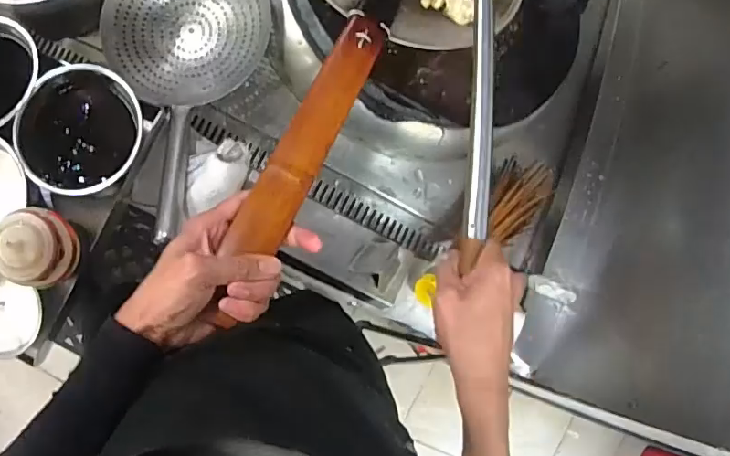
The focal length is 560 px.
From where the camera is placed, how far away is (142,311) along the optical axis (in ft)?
1.310

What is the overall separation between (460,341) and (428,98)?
0.397 m

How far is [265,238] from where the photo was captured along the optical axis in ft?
1.455

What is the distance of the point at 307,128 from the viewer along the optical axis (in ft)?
1.623

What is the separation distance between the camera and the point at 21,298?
1.958ft

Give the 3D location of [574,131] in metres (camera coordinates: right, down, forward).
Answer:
(0.383, -0.164, 0.952)

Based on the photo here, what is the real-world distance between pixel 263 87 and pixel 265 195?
1.377ft

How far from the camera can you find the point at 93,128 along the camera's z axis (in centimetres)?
63.7

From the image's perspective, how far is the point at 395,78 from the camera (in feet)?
2.398

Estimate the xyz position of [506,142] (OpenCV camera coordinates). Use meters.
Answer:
(0.241, -0.138, 0.917)

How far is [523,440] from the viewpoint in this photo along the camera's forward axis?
5.697ft

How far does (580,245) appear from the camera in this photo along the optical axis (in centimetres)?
89.6

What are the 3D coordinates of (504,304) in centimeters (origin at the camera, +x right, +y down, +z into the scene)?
(11.8, 6.3, 45.6)

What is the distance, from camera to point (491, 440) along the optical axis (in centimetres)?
44.3
